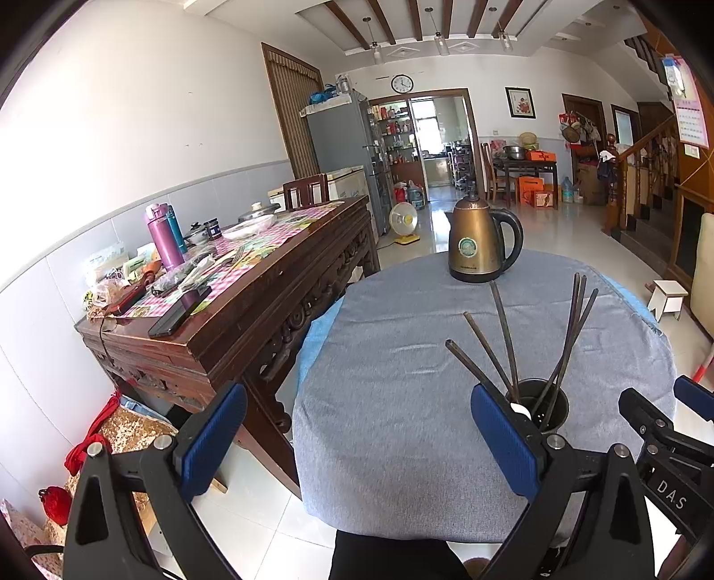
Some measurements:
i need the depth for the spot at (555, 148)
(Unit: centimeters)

Looks like 311.6 cm.

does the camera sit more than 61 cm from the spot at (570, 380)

no

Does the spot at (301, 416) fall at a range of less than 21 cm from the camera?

no

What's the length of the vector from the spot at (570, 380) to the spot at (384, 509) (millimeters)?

Roughly 357 mm in a straight line.

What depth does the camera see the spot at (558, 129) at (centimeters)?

Somewhere near 291.4 cm.

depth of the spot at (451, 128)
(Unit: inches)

The camera is 149.5 in from the spot at (451, 128).

